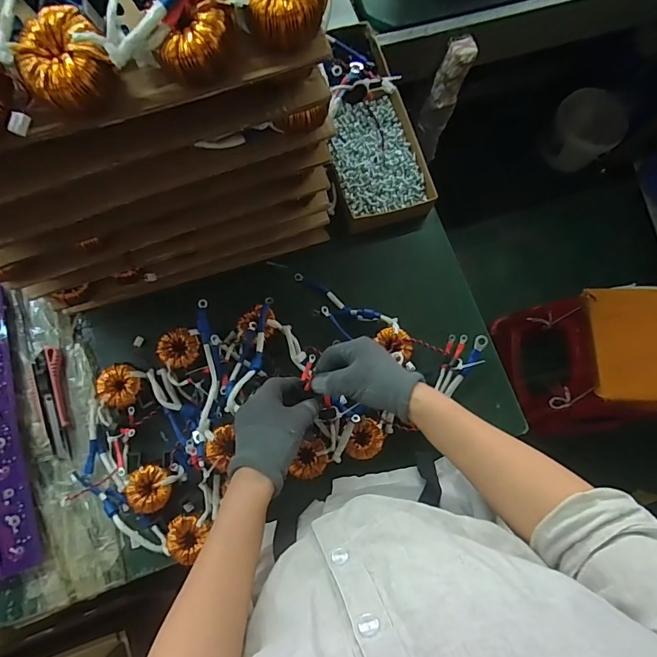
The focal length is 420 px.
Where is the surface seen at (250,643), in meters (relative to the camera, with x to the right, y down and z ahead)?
(-0.067, 0.272, 0.363)

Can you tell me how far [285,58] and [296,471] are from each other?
0.46m

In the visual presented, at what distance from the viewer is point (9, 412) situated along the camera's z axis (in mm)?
559

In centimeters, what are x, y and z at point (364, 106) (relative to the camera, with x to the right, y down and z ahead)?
(5.7, -35.2, 66.7)

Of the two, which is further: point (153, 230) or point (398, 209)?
point (398, 209)

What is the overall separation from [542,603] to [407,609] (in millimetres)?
83

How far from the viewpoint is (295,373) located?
0.57 m

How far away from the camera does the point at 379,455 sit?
56.2 centimetres

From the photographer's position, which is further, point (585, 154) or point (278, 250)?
point (585, 154)

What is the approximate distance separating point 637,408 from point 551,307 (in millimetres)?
296

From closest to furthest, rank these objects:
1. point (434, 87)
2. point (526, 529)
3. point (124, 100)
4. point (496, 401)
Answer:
point (124, 100) → point (526, 529) → point (496, 401) → point (434, 87)

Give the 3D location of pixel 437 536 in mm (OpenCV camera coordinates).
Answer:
(81, 154, 311)

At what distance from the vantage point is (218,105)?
36.5 centimetres

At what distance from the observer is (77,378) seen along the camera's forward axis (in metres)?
0.59

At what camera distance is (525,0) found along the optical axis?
77.7 centimetres

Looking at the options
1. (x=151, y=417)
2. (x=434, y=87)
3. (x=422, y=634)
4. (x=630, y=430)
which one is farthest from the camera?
(x=630, y=430)

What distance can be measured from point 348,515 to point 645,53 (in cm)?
170.9

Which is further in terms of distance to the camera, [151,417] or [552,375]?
[552,375]

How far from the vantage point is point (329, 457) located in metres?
0.55

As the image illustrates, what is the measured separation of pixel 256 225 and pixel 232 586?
16.27 inches

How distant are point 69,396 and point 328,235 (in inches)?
17.27

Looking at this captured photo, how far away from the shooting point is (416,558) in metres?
0.30

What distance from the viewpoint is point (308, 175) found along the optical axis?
0.51m
